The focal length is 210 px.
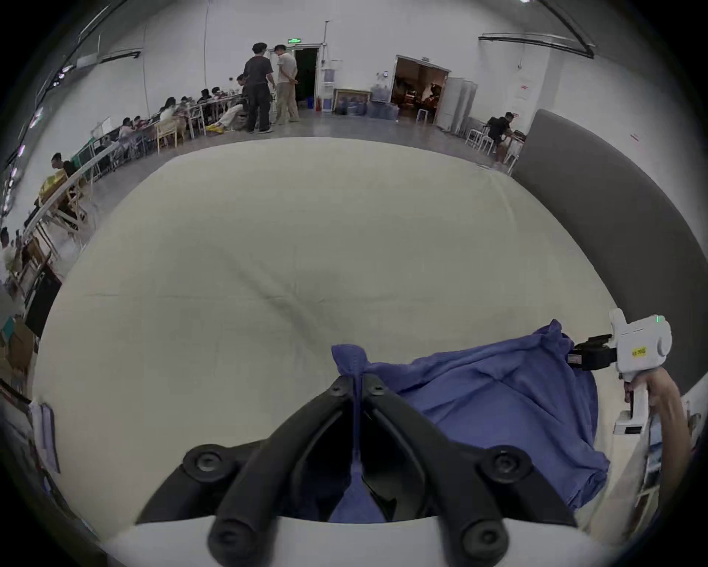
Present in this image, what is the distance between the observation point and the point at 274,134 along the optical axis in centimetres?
272.0

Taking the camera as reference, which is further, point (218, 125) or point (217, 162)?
point (218, 125)

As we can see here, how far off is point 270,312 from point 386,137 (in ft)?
12.596

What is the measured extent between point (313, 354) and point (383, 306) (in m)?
0.115

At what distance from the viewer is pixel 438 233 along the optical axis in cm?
41.6

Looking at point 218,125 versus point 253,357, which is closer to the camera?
point 253,357

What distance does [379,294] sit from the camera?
30.3 centimetres

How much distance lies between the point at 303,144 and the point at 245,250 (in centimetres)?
66.1

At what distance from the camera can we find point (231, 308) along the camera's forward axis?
0.860 feet

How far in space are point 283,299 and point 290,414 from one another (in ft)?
0.496

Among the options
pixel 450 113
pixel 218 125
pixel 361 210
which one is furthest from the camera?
pixel 450 113

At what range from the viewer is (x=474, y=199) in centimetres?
56.5

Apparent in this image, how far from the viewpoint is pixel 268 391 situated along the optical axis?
20.4 cm

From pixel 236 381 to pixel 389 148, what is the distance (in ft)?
3.171

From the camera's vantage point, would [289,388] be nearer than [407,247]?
Yes

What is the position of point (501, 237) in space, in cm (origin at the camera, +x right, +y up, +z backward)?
(38.1, 12.1, -45.0)

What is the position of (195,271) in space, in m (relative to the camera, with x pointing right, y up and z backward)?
(-0.271, 0.021, -0.293)

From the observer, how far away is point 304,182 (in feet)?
1.646

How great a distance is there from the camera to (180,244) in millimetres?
329

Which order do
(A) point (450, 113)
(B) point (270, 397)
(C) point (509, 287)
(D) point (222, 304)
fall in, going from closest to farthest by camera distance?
1. (B) point (270, 397)
2. (D) point (222, 304)
3. (C) point (509, 287)
4. (A) point (450, 113)

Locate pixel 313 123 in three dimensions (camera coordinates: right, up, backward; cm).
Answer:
(-82.9, 329.9, -342.8)

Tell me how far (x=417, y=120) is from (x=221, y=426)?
25.282 ft

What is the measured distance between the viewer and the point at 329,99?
13.809 feet
